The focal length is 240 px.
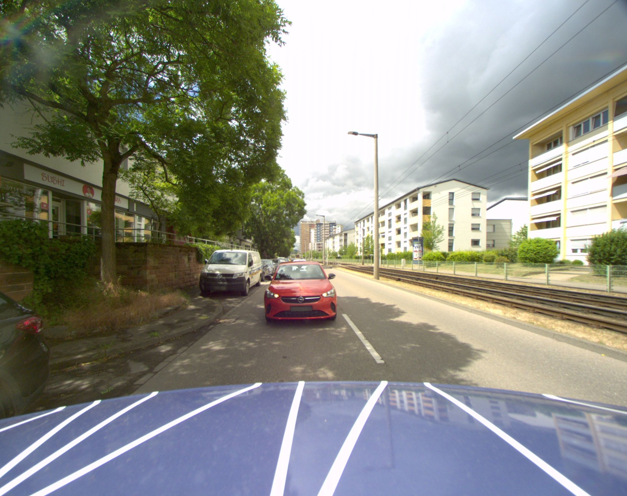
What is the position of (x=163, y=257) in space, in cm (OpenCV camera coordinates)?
(-537, 35, 843)

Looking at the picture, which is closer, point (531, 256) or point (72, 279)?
point (72, 279)

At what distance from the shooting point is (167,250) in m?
8.65

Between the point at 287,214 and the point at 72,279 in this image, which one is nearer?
the point at 72,279

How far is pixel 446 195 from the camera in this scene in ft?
145

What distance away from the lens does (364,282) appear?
49.8ft

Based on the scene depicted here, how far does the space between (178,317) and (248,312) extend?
1970 millimetres

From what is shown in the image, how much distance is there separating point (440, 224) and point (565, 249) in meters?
20.4

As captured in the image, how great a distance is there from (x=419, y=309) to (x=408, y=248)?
141ft

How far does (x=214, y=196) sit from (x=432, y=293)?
10.6 meters

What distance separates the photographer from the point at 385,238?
60.5 m

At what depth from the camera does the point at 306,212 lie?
31828 mm

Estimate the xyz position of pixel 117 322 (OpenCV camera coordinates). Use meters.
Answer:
(-3.90, 1.47, 4.59)

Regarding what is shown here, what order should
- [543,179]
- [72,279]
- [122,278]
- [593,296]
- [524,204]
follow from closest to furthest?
[72,279]
[122,278]
[593,296]
[543,179]
[524,204]

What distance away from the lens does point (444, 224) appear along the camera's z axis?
145ft

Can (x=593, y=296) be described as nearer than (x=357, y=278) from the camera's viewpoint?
Yes

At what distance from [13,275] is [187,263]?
6.43 meters

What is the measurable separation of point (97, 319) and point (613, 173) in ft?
108

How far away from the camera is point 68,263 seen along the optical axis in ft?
19.0

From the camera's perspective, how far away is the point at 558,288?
41.3 feet

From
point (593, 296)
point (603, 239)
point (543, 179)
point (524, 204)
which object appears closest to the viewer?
point (593, 296)

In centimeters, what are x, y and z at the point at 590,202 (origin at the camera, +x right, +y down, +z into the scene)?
(2353, -382, 2225)

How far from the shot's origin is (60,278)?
5.50 metres
